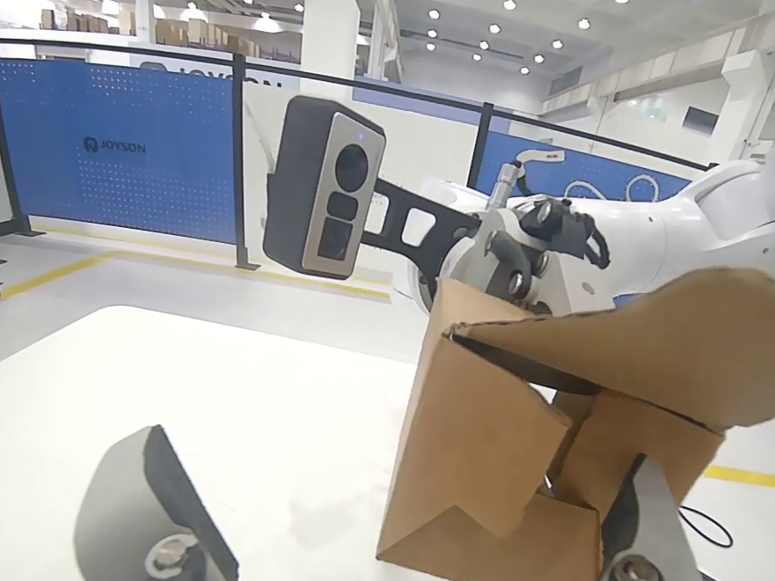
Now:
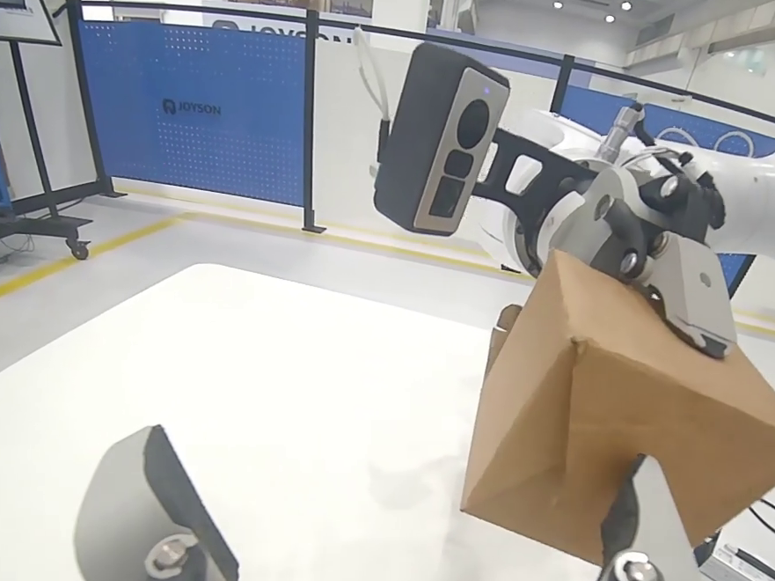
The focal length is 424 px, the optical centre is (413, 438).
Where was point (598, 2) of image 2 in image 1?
[513, 55]
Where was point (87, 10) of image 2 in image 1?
[5, 47]
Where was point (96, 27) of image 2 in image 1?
[13, 65]
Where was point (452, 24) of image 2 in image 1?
[379, 73]
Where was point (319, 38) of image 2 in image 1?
[248, 81]
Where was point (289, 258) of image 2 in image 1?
[221, 295]
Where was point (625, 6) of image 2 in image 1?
[538, 59]
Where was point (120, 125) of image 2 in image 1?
[38, 163]
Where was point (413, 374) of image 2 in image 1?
[346, 416]
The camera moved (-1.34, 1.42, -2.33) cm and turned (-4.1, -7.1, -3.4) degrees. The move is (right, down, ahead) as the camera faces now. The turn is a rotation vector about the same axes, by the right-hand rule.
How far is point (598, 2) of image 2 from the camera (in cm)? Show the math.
In image 1: (513, 55)
Lens distortion: too large to triangulate
Estimated depth ≈ 428.7 cm
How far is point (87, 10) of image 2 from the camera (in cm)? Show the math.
In image 1: (5, 47)
Lens distortion: too large to triangulate
Estimated depth ≈ 231.0 cm
